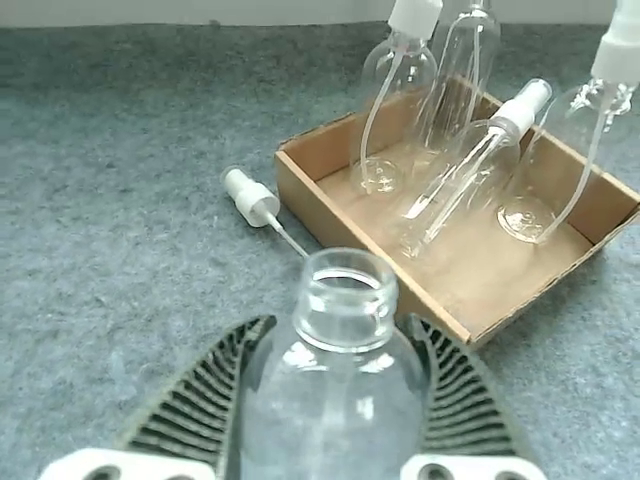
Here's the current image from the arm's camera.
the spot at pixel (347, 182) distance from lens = 31.0 cm
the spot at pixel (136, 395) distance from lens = 21.7 cm
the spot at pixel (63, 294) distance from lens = 24.8 cm
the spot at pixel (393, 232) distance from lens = 28.3 cm
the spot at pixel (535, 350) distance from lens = 24.3 cm
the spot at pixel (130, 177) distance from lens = 30.4 cm
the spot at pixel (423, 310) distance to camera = 21.1 cm
